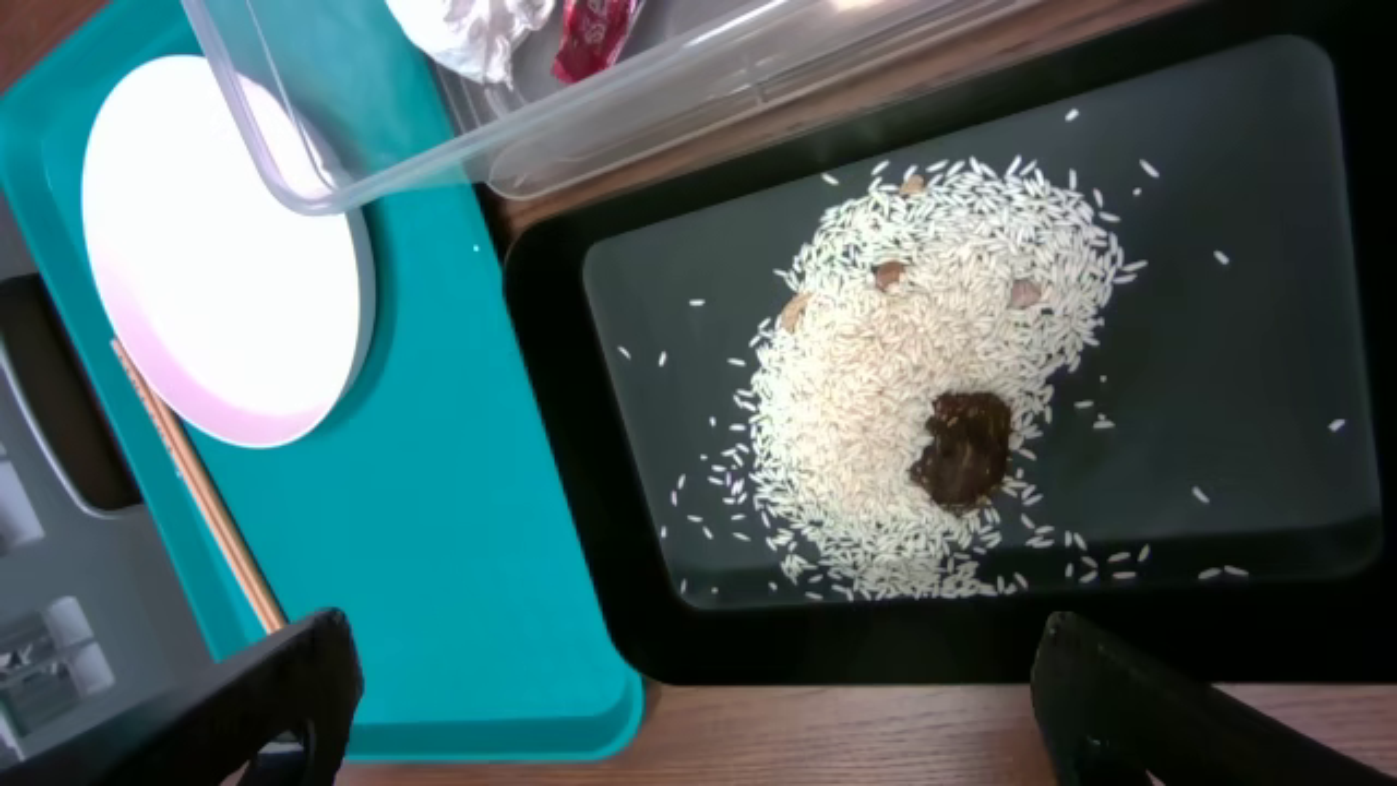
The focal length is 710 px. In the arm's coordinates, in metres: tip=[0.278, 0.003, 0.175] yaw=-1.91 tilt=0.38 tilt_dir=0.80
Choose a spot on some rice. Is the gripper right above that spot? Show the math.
Rice: at (874, 394)
Where the gripper would land: (866, 359)
Error right in the picture ≈ 0.004 m
Error up in the picture ≈ -0.014 m
Picture right, in the arm's axes = (cos(yaw), sin(yaw)) = (cos(-1.91), sin(-1.91)) = (-0.333, -0.943)
Picture up, in the arm's axes = (-sin(yaw), cos(yaw)) = (0.943, -0.333)
Move = error right × picture right + error up × picture up = 0.004 × (-0.333, -0.943) + (-0.014) × (0.943, -0.333) = (-0.015, 0.001) m
Goal = tip + move = (0.278, 0.003) + (-0.015, 0.001) = (0.263, 0.004) m
Distance to move = √((-0.015)² + 0.001²) = 0.015 m
Lined up (within 0.02 m)? 0.015 < 0.02, so yes
